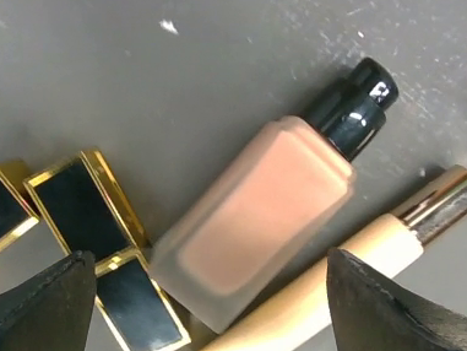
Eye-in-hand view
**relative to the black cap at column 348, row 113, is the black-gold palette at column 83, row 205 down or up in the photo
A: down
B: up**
A

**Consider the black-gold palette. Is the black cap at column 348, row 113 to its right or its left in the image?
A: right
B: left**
A

